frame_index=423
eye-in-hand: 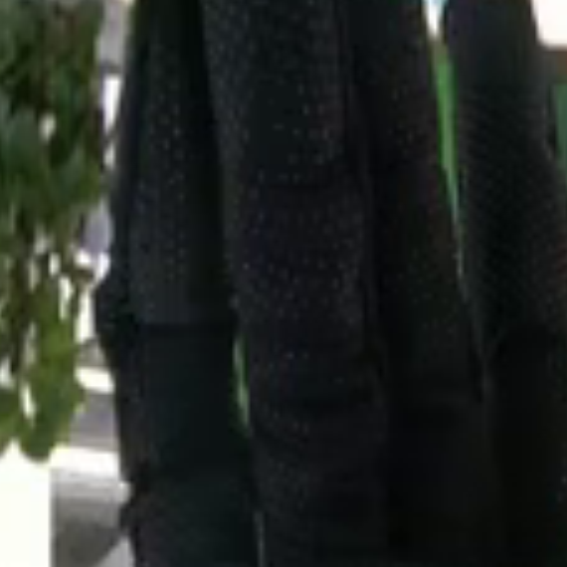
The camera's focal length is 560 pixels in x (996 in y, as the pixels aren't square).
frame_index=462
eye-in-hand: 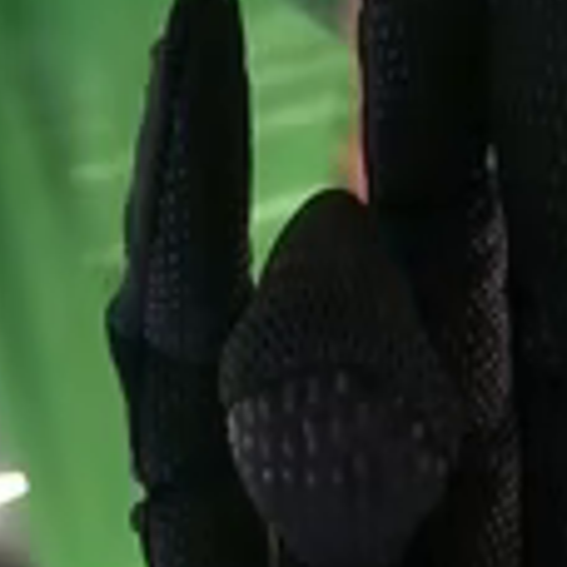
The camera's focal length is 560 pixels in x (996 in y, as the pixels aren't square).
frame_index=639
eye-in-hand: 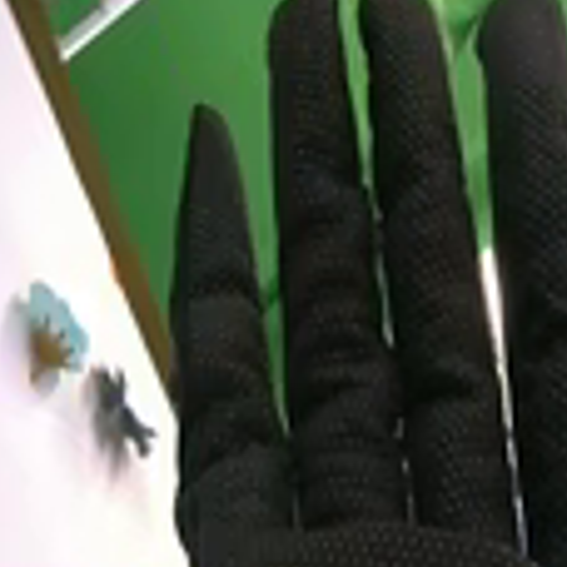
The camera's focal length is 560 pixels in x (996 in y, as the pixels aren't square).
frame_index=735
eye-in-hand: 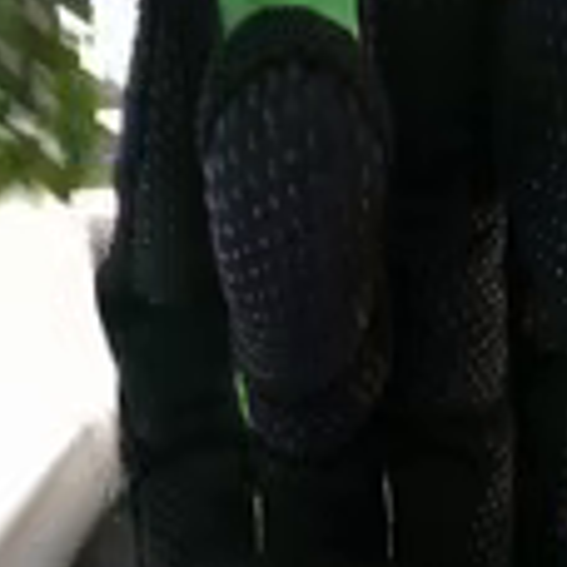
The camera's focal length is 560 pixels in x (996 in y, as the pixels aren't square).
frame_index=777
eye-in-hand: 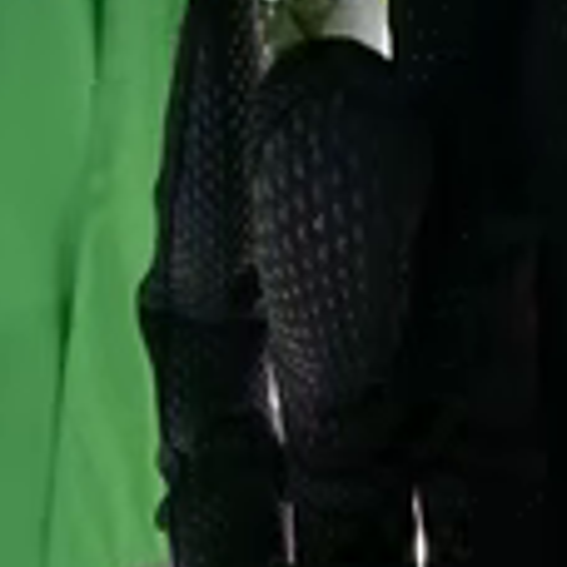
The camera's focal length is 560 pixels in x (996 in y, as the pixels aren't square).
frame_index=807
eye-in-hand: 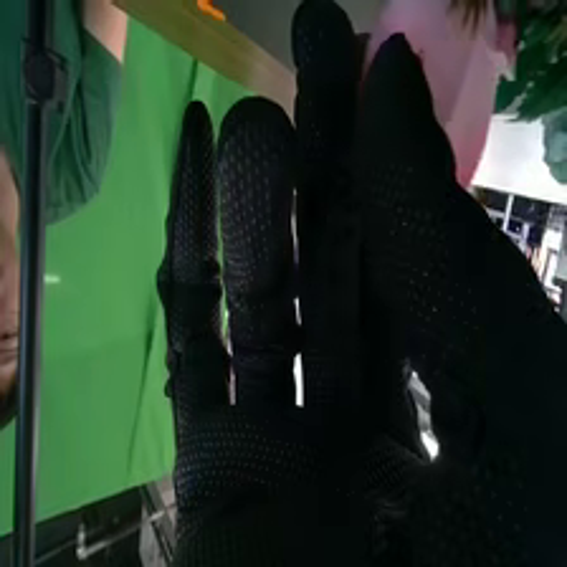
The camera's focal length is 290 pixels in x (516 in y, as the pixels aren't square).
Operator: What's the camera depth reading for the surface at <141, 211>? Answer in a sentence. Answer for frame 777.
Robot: I'd estimate 3.4 ft.
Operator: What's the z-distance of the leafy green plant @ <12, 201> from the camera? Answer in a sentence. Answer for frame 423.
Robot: That's 7.6 ft.
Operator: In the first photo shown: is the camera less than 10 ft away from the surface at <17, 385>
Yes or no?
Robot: yes
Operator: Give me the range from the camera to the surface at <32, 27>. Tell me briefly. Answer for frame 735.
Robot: Around 7.6 ft.
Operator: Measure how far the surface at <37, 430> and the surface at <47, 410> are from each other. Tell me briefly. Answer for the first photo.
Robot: roughly 0.2 ft
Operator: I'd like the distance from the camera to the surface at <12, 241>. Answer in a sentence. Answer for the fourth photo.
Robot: The depth is 8.3 ft.
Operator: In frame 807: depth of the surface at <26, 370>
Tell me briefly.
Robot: Roughly 0.9 ft.
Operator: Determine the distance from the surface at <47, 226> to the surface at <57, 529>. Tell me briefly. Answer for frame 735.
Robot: Roughly 2.7 ft.
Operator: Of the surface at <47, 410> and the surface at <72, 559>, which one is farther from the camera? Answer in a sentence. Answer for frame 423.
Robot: The surface at <72, 559> is further.
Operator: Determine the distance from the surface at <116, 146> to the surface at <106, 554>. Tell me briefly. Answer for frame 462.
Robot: About 1.6 ft apart.
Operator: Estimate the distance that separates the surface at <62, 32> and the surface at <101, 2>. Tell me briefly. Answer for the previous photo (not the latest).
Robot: Somewhere around 0.2 ft.
